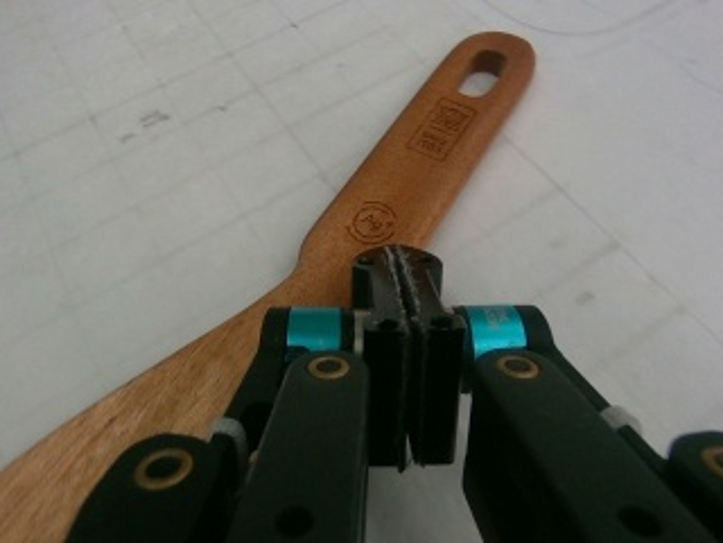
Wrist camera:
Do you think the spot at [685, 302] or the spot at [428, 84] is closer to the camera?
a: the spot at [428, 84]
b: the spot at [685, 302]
b: the spot at [685, 302]
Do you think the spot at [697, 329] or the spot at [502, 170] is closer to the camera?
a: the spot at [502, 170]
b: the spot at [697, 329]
b: the spot at [697, 329]
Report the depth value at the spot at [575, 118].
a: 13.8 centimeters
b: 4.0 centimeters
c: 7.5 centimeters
a: 13.8 centimeters
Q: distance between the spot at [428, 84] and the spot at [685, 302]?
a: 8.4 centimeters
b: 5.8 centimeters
a: 8.4 centimeters
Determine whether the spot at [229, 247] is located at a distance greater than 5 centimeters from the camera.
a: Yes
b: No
a: Yes
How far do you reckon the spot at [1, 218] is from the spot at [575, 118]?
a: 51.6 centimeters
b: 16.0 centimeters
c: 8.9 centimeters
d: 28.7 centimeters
b: 16.0 centimeters
